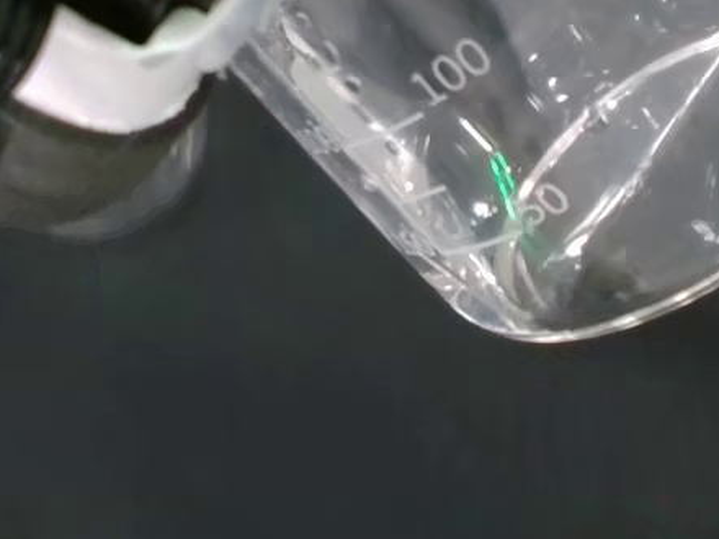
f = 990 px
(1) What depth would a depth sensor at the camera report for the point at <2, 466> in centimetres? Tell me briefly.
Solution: That's 23.2 centimetres.
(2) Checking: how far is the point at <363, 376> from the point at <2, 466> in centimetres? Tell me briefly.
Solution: My estimate is 9.0 centimetres.
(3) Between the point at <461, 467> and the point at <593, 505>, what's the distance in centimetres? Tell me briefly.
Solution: About 3.5 centimetres, straight-line.
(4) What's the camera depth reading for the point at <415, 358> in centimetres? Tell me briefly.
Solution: Maybe 26.0 centimetres.
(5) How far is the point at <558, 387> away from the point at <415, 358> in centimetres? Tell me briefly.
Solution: Somewhere around 3.8 centimetres.
